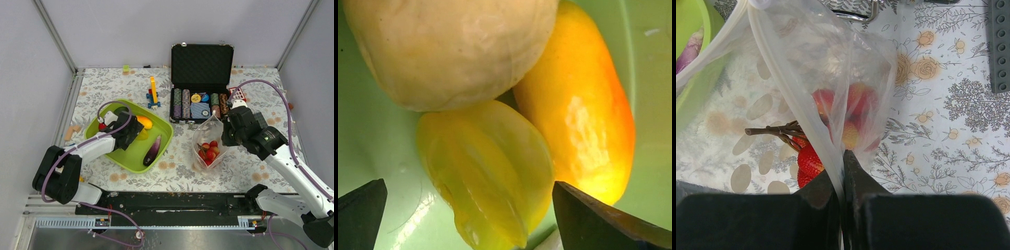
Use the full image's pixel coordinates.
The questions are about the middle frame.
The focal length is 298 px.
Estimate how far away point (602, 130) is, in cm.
13.9
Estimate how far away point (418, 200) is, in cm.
17.1
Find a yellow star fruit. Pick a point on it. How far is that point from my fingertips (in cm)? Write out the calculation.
Where the fingertips would meet: pixel (467, 184), depth ≈ 14.9 cm
Yellow star fruit: pixel (485, 175), depth ≈ 12.4 cm
Ahead = object depth − fingertip depth = 12.4 − 14.9 = -2.5 cm
Right of the fingertips ≈ 0.8 cm
Down from the fingertips ≈ -0.7 cm
Distance = √(ahead² + right² + down²) = √((-2.5)² + 0.8² + (-0.7)²) = 2.7 cm
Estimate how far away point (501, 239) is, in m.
0.140
